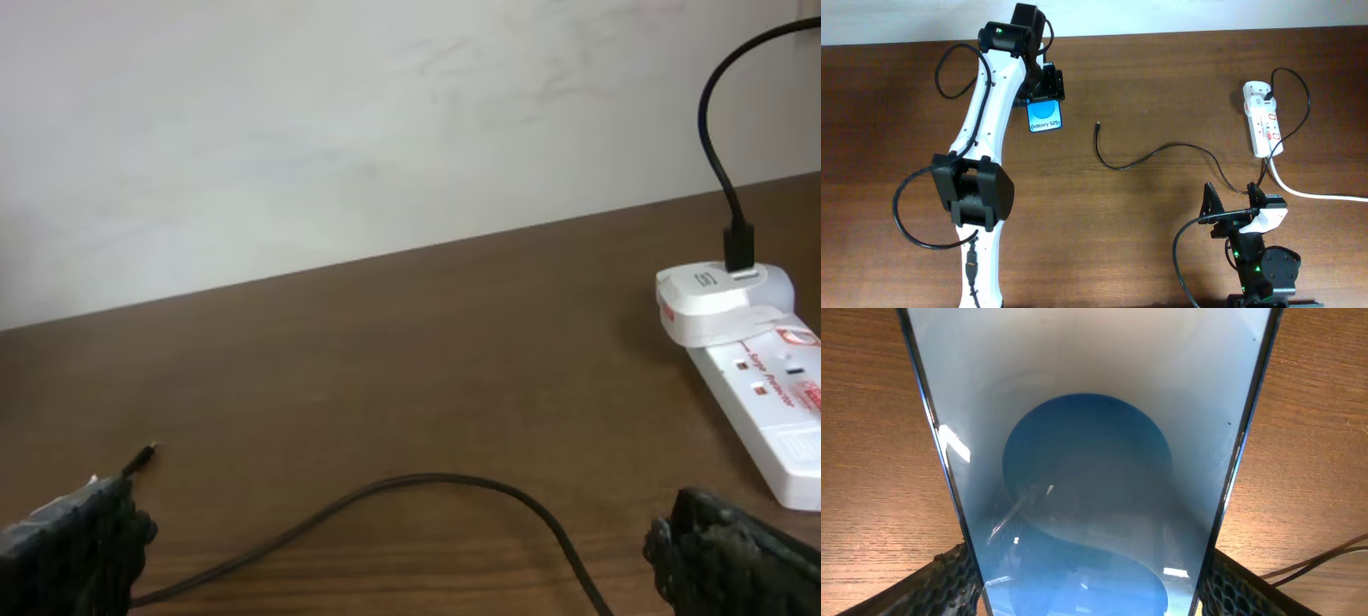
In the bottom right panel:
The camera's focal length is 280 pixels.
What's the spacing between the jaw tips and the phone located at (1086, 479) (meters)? 0.038
